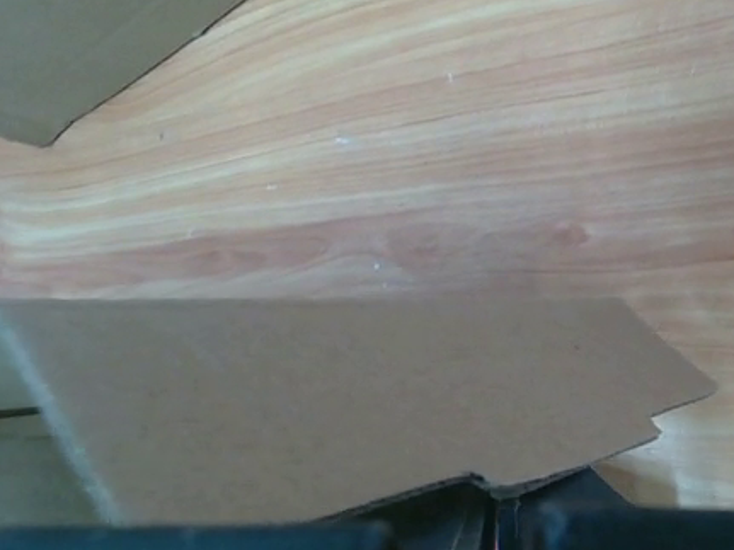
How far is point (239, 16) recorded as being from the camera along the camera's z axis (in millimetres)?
259

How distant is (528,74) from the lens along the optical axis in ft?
0.64

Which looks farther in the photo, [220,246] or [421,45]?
[220,246]

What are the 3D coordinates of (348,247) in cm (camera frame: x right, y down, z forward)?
(-0.5, -0.8, 23.2)

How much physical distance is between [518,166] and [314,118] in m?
0.07

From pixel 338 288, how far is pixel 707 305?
0.374 ft

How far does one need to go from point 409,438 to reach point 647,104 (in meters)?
0.12

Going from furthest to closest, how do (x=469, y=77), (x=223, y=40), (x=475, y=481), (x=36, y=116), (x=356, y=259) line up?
(x=36, y=116)
(x=223, y=40)
(x=356, y=259)
(x=469, y=77)
(x=475, y=481)

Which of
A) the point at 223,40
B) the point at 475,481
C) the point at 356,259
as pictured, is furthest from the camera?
the point at 223,40

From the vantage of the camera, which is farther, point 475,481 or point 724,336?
point 724,336

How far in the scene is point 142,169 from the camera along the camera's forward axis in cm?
29.1

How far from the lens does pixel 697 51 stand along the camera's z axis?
16.6cm

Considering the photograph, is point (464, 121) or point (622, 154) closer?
point (622, 154)

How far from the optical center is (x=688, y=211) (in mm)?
167

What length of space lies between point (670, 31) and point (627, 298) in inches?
2.60

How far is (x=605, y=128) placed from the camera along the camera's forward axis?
0.592 ft

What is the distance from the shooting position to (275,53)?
0.25 metres

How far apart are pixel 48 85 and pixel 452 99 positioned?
0.518 feet

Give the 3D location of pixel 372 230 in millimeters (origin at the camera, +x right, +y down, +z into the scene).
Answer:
(2, -13, 227)

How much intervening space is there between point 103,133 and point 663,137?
218 millimetres

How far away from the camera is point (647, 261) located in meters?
0.17

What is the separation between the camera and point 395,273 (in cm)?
22.1

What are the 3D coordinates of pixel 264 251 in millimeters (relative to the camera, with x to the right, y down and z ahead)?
(-33, -8, 254)
